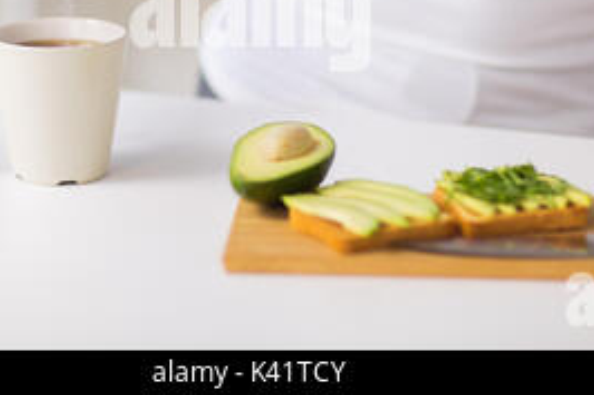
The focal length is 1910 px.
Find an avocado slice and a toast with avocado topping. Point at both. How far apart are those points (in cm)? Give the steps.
Avocado slice: pixel (387, 197), depth ~ 117.2 cm
Toast with avocado topping: pixel (367, 215), depth ~ 113.9 cm
Gap across the image ~ 1.6 cm
Depth gap = 117.2 - 113.9 = 3.3 cm
Straight-line distance = sqrt(gap across the image**2 + depth gap**2) = sqrt(1.6**2 + 3.3**2) = 3.7 cm
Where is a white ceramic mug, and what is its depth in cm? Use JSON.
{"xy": [59, 97], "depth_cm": 124.8}
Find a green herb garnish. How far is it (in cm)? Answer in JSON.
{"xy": [505, 184], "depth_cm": 117.6}
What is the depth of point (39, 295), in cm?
109.0
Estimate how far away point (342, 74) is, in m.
1.621
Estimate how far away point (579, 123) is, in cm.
161.3
